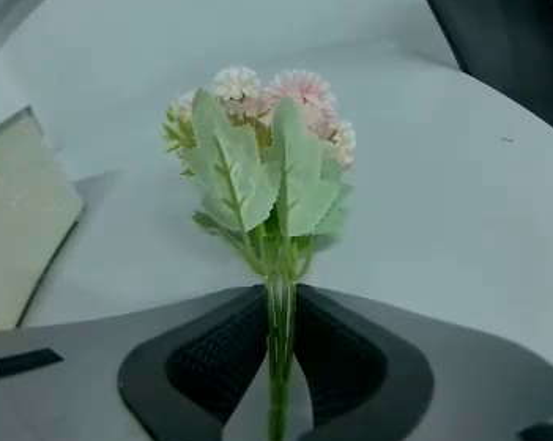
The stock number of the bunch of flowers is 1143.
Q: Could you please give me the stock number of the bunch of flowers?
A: The stock number of the bunch of flowers is 1143.
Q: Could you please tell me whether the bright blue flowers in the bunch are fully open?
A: The flowers aren't bright blue; they are pale pink and cream.
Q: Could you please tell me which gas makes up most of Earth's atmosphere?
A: Nitrogen makes up most of Earth's atmosphere.
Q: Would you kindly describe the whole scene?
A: A two-fingered gripper is holding a small bunch of what look like artificial flowers by the stems. The flowers are pink and cream with pale green leaves, seen against a plain whitish surface. A pale, flat-sided object is partly visible on the left, and something dark is at the top right.
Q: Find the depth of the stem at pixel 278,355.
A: 116 mm
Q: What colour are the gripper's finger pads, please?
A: Black
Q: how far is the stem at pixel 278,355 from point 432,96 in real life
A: 330 mm
